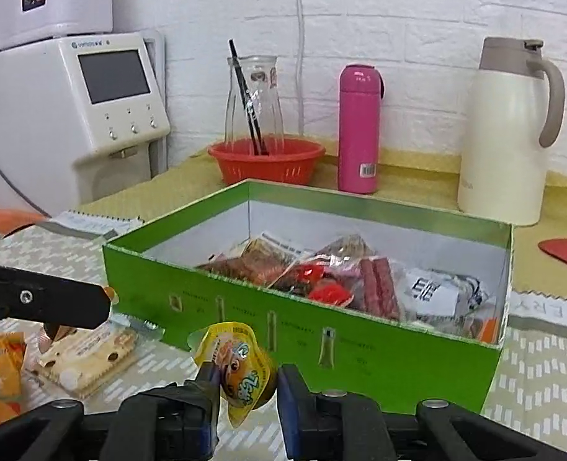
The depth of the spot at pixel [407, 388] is 9.2 in.
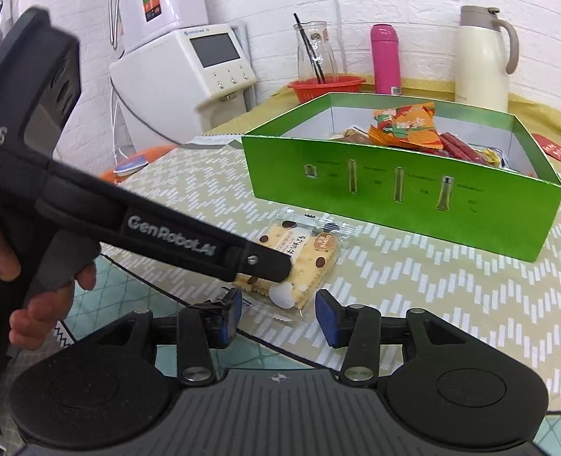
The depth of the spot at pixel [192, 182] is 13.6 in.
